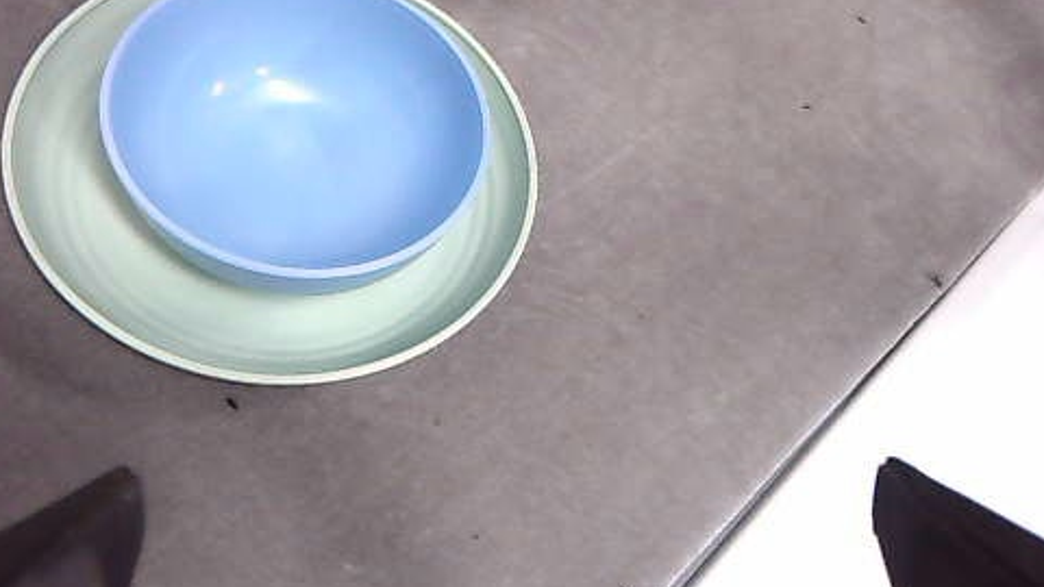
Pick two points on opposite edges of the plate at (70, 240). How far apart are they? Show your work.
Physical size ≈ 20.1 cm
Opposite edges: (1, 169), (536, 169)
Size in the image = 536 - 1 = 535 px
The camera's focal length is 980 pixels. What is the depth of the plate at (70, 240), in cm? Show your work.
Depth = focal length × physical size / size in the image = 980 × 20.1 / 535 = 36.8 cm
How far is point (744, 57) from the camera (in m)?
0.508
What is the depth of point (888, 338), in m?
0.442
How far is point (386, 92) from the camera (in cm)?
41.7
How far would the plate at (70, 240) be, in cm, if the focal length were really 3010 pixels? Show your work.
Depth = focal length × physical size / size in the image = 3010 × 20.1 / 535 = 113.1 cm
